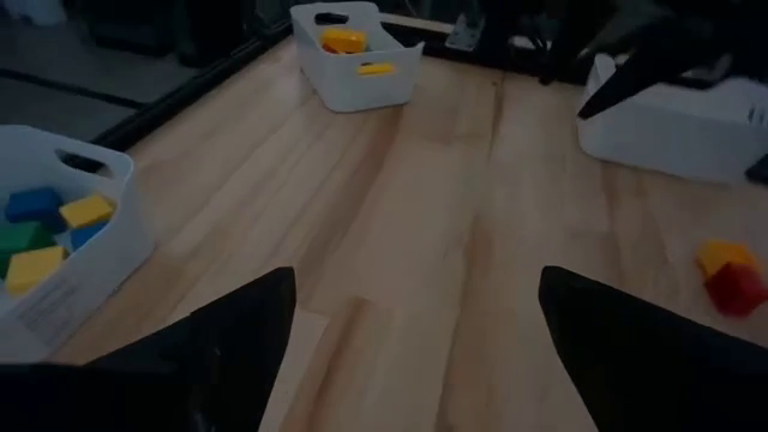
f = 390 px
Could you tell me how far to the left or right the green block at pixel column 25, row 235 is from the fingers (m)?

left by 0.28

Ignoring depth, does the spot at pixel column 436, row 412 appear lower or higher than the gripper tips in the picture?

Lower.

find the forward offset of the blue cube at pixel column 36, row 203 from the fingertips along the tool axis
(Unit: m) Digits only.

0.20

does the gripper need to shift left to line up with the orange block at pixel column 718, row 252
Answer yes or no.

No.

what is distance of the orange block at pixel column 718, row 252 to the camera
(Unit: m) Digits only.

0.35

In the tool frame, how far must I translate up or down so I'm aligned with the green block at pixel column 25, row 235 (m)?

down by 0.05

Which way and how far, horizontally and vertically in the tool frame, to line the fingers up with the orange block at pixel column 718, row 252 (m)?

right by 0.29 / down by 0.09

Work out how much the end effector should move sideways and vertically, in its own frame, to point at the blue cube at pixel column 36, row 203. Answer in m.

left by 0.29 / down by 0.04

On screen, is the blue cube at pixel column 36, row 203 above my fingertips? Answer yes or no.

Yes.

